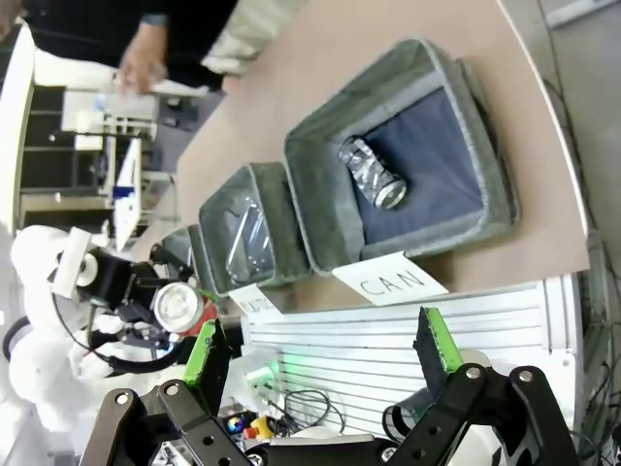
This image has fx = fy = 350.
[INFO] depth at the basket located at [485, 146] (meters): 0.316
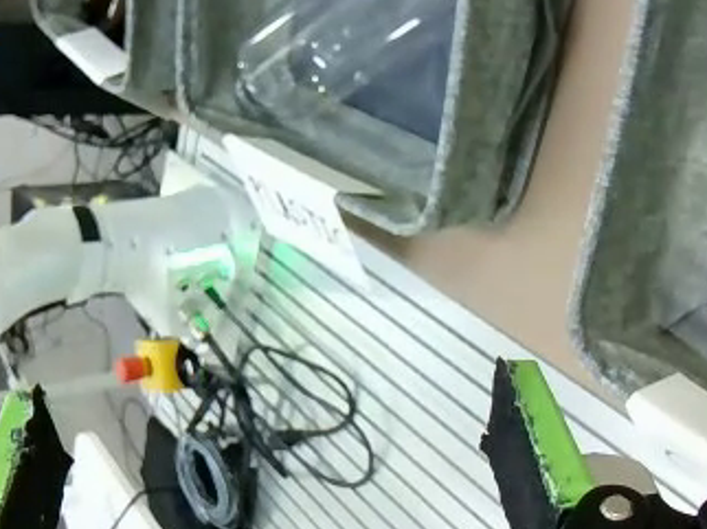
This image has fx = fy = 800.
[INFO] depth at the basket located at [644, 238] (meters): 0.392
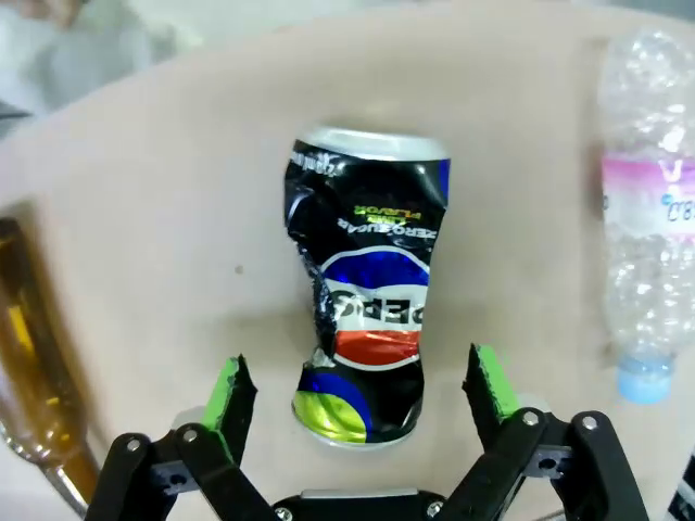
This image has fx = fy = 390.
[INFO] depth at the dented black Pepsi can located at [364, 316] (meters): 0.131
